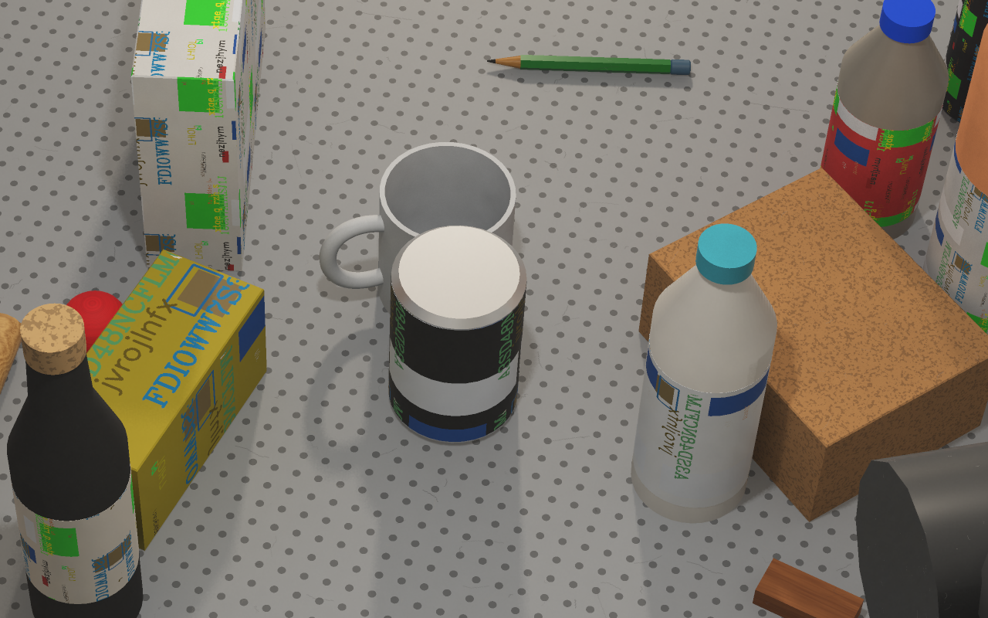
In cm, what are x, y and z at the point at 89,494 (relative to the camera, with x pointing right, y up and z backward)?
(-20.0, -9.1, -134.2)

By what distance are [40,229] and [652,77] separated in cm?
40.0

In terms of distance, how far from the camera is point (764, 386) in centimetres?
144.6

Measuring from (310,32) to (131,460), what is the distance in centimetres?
41.2

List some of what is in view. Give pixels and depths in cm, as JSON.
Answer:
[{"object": "bottle", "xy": [704, 382], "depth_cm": 141.3}, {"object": "box", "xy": [844, 343], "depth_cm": 150.6}]

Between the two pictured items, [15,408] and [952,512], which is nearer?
[952,512]

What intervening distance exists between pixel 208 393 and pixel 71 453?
0.170m

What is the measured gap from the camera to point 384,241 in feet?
5.110

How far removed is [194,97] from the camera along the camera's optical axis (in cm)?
149.8

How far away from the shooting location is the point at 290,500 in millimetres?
1509

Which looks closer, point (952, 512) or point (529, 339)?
point (952, 512)

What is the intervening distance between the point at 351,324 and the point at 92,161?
0.671ft

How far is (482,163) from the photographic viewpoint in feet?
5.163

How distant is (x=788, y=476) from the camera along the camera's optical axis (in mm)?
1511

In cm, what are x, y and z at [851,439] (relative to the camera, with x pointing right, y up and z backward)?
(19.4, -7.1, -147.2)

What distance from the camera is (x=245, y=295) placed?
1.504 meters

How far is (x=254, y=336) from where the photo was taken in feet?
4.994

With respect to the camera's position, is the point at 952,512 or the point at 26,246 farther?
the point at 26,246
